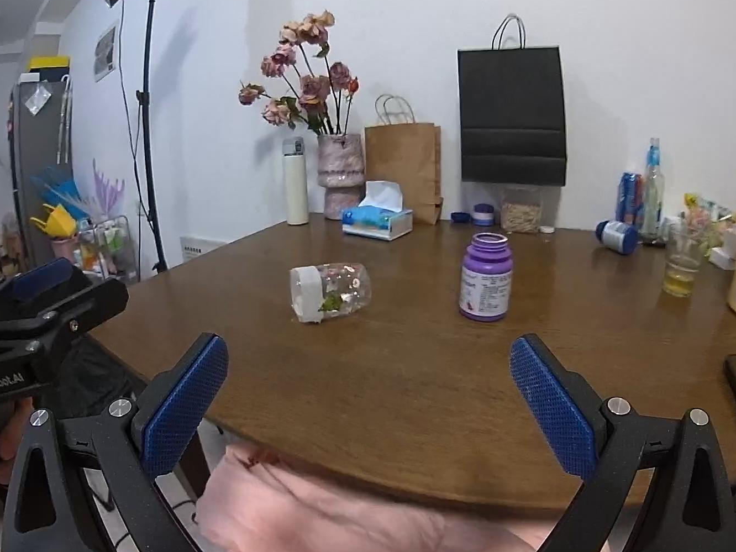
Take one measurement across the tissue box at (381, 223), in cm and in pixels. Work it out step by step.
True size ≈ 16.0 cm
Opposite edges: (342, 220), (411, 226)
Size in pixels = √((411 - 342)² + (226 - 220)²) = 69 px
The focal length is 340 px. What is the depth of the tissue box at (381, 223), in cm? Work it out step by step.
Distance = focal length · true size / size in pixels = 340 · 16.0 / 69 = 78.8 cm
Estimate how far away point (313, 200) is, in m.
1.072
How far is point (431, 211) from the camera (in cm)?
86.4
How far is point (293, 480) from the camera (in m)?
0.271
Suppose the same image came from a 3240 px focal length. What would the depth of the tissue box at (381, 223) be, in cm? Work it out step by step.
Distance = focal length · true size / size in pixels = 3240 · 16.0 / 69 = 751.3 cm
